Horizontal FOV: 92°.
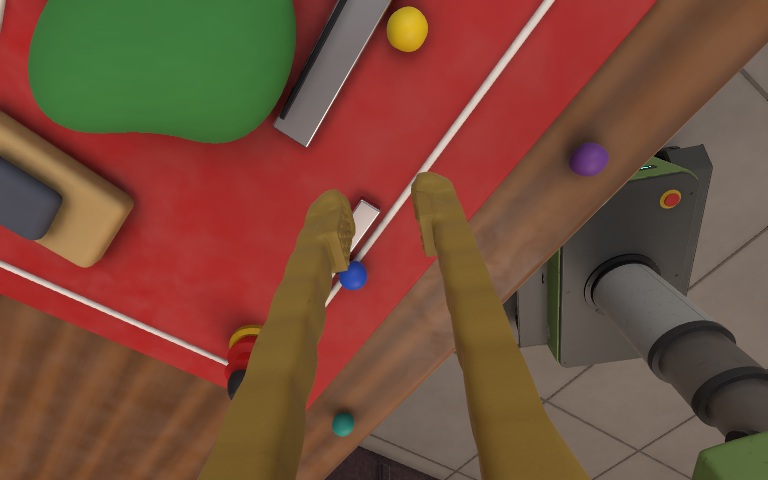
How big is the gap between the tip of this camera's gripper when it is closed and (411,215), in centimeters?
14.3

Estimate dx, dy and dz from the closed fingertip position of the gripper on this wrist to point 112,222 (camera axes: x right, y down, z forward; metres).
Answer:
(-0.215, 0.001, 0.121)

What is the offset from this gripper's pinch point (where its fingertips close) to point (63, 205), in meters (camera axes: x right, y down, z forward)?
(-0.247, -0.012, 0.112)

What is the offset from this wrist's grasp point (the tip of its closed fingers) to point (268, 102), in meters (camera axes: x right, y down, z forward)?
(-0.066, -0.065, 0.042)

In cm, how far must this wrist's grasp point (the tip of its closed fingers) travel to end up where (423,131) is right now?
13.2

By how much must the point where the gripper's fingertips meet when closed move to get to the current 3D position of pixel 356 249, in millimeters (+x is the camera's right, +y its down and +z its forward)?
(-24, 23, 156)

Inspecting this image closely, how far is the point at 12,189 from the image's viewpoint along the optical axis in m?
0.262

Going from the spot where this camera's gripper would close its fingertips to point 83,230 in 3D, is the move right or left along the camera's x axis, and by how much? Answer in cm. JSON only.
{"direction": "left", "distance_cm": 23.9}

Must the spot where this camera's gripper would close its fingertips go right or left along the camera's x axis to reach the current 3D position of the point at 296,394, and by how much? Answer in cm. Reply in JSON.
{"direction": "left", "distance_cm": 1.9}

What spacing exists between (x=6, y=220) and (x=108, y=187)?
0.230 feet

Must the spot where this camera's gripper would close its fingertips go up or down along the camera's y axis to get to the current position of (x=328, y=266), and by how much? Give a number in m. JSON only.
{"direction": "down", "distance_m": 0.024}

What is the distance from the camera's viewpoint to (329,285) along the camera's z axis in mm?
129

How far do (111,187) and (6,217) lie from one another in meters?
0.070

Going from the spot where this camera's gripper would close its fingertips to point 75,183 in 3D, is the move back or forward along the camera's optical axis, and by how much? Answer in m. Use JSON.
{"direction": "forward", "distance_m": 0.105}

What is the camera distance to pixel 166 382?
0.416 metres

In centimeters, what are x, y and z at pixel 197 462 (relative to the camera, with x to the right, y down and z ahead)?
(-24.5, 29.2, 48.4)

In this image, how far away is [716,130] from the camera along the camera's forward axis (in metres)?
1.046

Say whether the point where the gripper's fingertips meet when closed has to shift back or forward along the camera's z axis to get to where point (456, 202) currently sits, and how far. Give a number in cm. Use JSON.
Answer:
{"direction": "back", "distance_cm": 3.0}

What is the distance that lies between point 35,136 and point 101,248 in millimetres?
94

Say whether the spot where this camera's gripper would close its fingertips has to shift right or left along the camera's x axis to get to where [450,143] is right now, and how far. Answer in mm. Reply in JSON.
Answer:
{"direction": "right", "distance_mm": 52}
